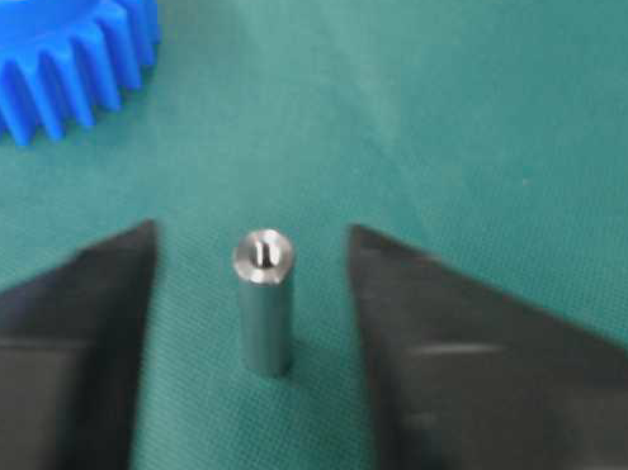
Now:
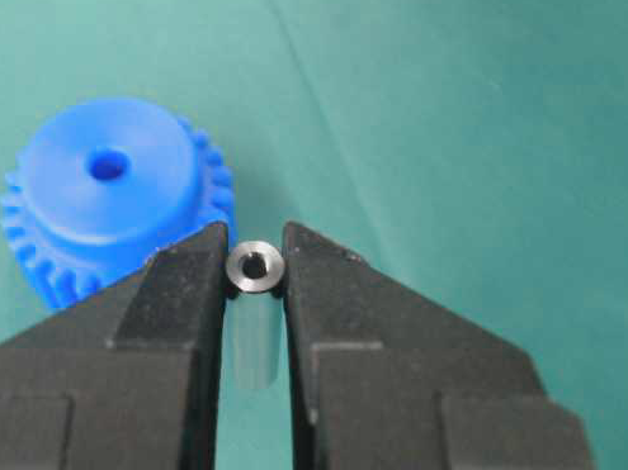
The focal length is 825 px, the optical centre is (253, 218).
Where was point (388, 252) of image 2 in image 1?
[344, 44]
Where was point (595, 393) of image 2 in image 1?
[600, 182]
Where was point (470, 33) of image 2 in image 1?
out of view
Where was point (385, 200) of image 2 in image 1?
out of view
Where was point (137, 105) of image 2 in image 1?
out of view
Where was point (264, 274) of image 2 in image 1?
moved
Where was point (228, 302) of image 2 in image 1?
moved
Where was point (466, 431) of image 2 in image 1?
on the gripper
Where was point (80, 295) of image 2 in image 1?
out of view
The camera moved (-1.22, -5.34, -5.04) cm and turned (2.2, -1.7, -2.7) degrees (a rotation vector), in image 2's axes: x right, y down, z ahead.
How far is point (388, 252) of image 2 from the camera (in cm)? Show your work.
Same point in image 1: (344, 44)
Lens distortion: small
Without the rotation = (344, 44) rotated by (-2.2, 1.7, 2.7) degrees = (375, 81)
Shift in y = 81 - 252 = -171 px
Pixels from centre = 81 - 218 = -137 px
Depth = (focal length · move down - pixels from centre · move ahead) / shift = (825 · (-5.34) - (-137) · (-5.04)) / (-171) = (-4405.5 - 690.48) / (-171) = -5095.98 / (-171) = 29.8 cm
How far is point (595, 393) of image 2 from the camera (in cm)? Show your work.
Same point in image 1: (600, 182)
Lens distortion: small
Without the rotation = (600, 182) rotated by (-2.2, 1.7, 2.7) degrees = (630, 231)
Shift in y = 231 - 393 = -162 px
Pixels from centre = 231 - 218 = 13 px
Depth = (focal length · move down - pixels from centre · move ahead) / shift = (825 · (-5.34) - 13 · (-5.04)) / (-162) = (-4405.5 - (-65.52)) / (-162) = -4339.98 / (-162) = 26.8 cm
